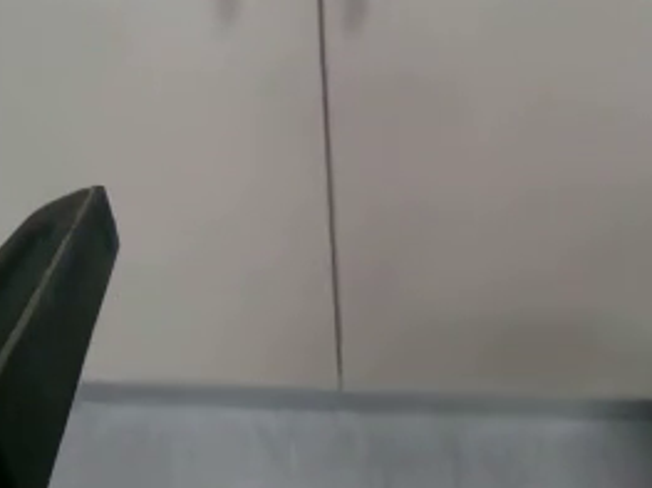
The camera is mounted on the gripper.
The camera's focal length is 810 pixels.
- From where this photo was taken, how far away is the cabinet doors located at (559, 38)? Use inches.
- Somewhere near 19.9 inches.
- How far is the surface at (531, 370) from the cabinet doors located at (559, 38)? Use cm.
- Approximately 34.6 centimetres.
